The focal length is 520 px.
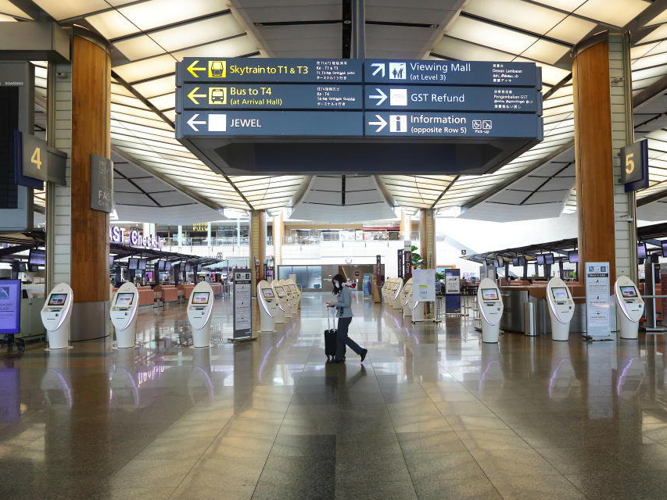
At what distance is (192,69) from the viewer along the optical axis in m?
7.15

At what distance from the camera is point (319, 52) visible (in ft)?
42.2

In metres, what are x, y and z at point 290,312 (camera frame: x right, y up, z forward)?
(-1.48, -2.17, 18.09)

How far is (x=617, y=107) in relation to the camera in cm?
1171

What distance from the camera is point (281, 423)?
4.70m

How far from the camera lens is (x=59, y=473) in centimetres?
358

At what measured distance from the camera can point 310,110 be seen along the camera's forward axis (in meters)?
7.10

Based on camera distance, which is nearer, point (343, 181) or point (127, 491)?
point (127, 491)

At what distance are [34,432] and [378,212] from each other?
99.1 ft

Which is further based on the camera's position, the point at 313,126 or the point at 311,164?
the point at 311,164

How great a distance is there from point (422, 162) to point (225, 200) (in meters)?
25.3

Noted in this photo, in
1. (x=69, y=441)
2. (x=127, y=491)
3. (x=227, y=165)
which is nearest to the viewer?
(x=127, y=491)

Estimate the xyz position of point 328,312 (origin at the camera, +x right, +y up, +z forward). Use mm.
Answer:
(-162, -2211, 18396)

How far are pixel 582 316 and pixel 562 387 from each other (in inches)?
247

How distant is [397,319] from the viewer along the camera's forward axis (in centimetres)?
1614

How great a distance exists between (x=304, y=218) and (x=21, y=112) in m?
24.6

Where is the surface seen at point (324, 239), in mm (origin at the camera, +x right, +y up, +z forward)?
(-939, 1067, 52837)

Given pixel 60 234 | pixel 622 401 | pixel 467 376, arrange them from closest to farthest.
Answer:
1. pixel 622 401
2. pixel 467 376
3. pixel 60 234

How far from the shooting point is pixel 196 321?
9.92 meters

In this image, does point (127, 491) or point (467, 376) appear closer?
point (127, 491)

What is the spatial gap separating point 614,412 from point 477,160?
449 cm

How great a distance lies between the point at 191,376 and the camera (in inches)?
279

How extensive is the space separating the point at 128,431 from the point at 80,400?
1.52 metres
